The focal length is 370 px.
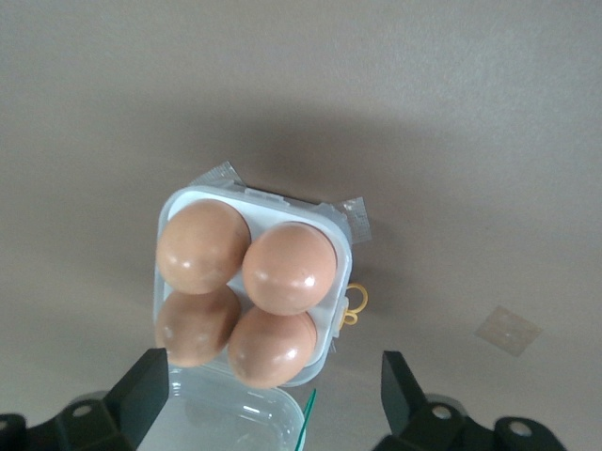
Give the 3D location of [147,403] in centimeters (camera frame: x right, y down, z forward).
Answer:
(-5.6, 6.3, 12.9)

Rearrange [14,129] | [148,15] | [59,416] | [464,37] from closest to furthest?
[59,416], [464,37], [148,15], [14,129]

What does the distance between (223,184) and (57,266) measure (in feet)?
0.48

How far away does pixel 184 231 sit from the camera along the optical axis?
168mm

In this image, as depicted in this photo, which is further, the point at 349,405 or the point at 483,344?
the point at 349,405

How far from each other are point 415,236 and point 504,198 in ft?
0.16

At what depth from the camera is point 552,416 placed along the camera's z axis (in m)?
0.22

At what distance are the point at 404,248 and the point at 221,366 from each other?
0.404 feet

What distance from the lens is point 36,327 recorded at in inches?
11.10

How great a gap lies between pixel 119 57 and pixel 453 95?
182 mm

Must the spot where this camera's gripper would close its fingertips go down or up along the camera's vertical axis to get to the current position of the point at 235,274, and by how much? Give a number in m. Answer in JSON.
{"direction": "up", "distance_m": 0.035}

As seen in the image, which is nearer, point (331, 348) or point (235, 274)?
point (235, 274)

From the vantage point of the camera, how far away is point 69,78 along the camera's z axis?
21.4 cm

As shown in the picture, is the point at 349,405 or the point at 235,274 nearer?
the point at 235,274

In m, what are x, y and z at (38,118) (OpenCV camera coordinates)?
(-0.166, -0.068, 0.226)

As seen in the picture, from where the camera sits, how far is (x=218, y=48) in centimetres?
19.2

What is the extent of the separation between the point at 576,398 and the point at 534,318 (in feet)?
0.19

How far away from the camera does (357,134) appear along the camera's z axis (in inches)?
7.55

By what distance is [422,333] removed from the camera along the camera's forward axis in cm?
21.9

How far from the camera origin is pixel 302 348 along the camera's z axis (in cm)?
18.0

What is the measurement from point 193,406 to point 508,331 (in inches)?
7.55

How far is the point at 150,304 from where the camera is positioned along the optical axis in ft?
0.83

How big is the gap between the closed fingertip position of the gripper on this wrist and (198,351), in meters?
0.04

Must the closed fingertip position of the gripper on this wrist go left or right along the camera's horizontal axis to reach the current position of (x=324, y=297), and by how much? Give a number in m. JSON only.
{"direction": "right", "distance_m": 0.022}

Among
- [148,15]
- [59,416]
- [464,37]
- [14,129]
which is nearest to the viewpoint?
[59,416]

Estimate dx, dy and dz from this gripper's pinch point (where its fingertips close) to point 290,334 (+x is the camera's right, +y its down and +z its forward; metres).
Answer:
(0.004, -0.007, 0.014)

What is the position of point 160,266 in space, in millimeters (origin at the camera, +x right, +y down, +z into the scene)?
(-67, 18, 170)
